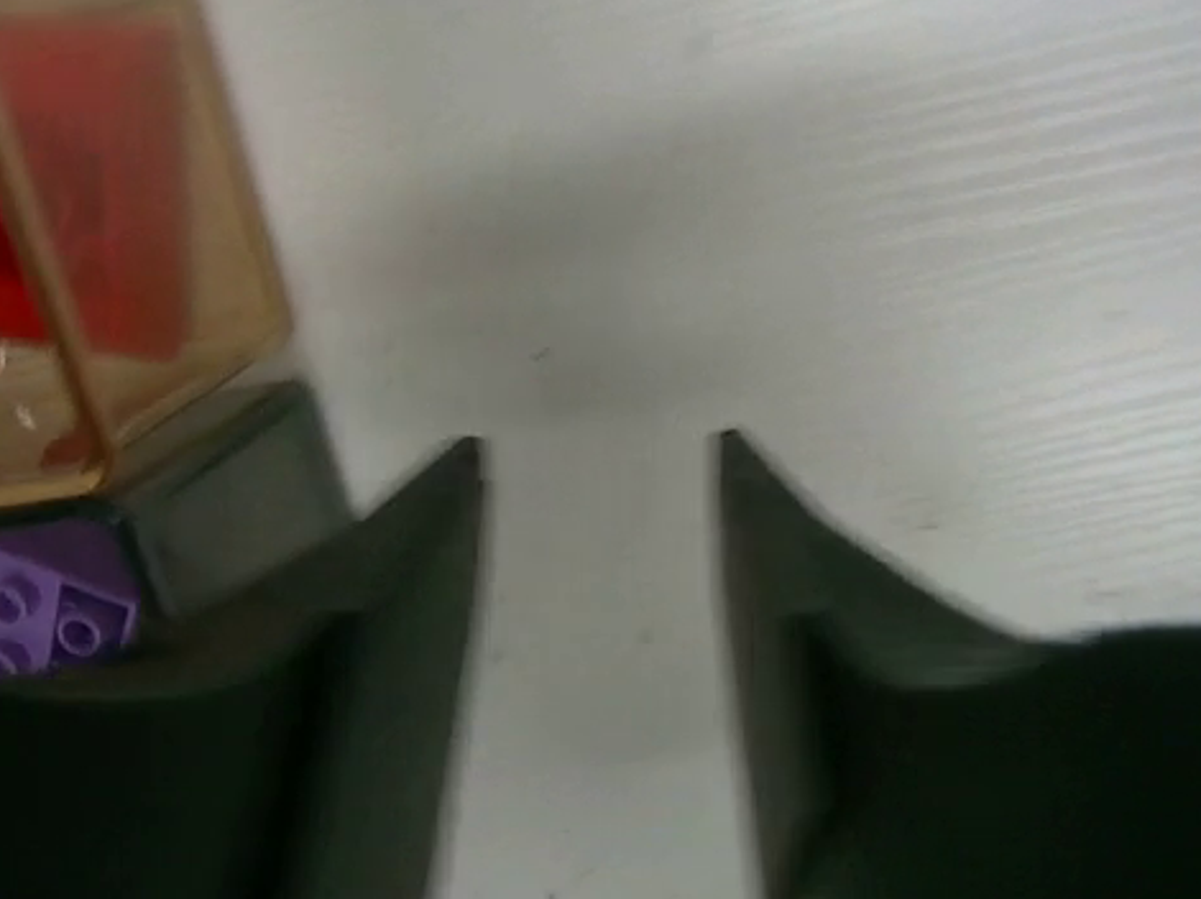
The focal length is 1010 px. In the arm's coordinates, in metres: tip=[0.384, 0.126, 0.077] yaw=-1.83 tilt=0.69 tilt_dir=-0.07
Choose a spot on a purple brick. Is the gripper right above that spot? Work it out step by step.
Purple brick: at (31, 598)
Going straight down, the gripper lands at: (647, 379)
Offset right in the picture ≈ -0.120 m
Offset up in the picture ≈ -0.042 m
Picture right, in the arm's axes = (cos(yaw), sin(yaw)) = (cos(-1.83), sin(-1.83)) = (-0.256, -0.967)
Picture up, in the arm's axes = (-sin(yaw), cos(yaw)) = (0.967, -0.256)
Move = offset right × picture right + offset up × picture up = -0.120 × (-0.256, -0.967) + (-0.042) × (0.967, -0.256) = (-0.010, 0.127) m
New position = tip + move = (0.384, 0.126) + (-0.010, 0.127) = (0.374, 0.253) m
Distance to move = √((-0.010)² + 0.127²) = 0.127 m
Lined up (within 0.02 m)? 0.127 ≥ 0.02, so no
